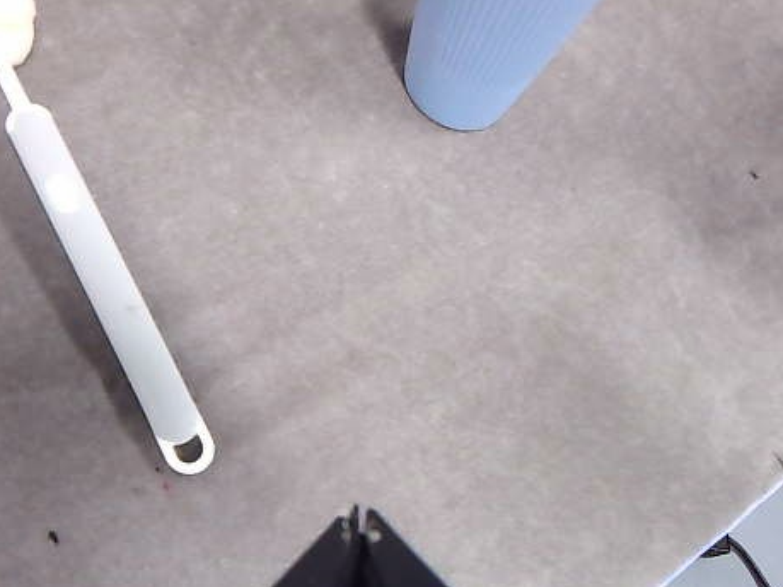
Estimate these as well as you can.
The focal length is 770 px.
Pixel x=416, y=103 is 0.0 cm above the table.
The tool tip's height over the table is 18.1 cm.
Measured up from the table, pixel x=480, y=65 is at 5.0 cm.
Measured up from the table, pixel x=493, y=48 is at 6.2 cm.
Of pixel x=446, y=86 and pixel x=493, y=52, pixel x=493, y=52 is higher.
